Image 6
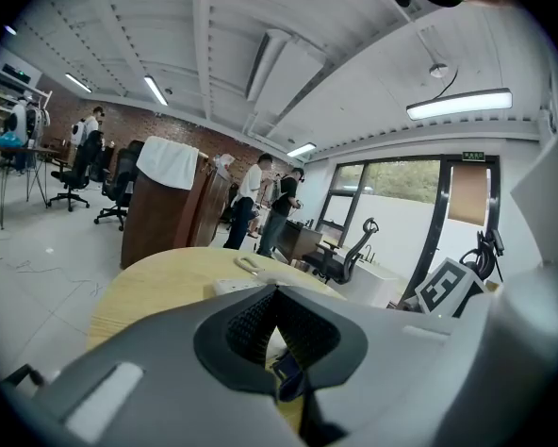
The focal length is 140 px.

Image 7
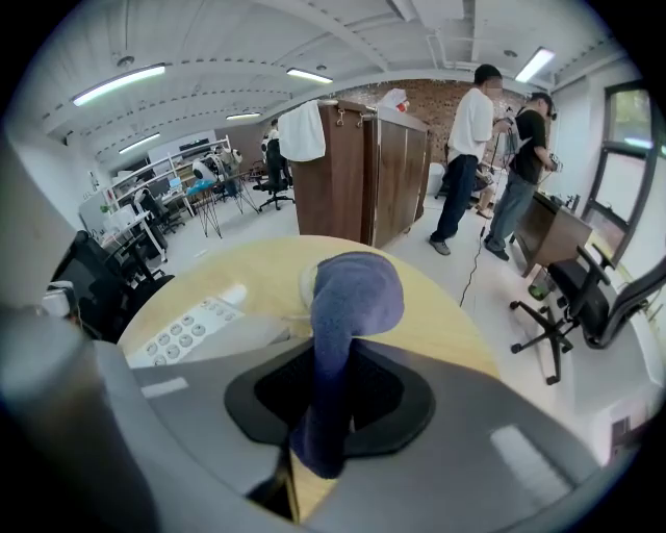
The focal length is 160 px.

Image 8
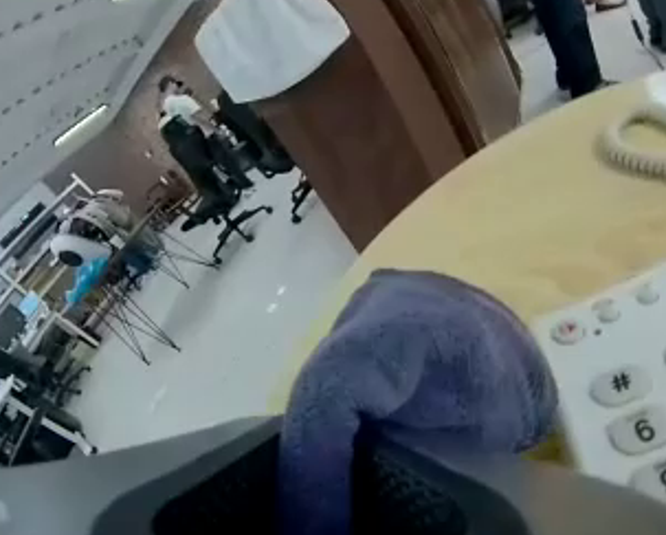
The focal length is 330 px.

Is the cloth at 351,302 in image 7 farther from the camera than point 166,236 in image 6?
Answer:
No.
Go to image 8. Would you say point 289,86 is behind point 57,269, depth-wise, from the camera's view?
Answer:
No.
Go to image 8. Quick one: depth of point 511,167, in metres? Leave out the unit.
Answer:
0.25
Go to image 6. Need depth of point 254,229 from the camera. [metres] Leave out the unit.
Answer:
3.42
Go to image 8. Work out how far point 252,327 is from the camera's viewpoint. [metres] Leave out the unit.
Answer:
1.81
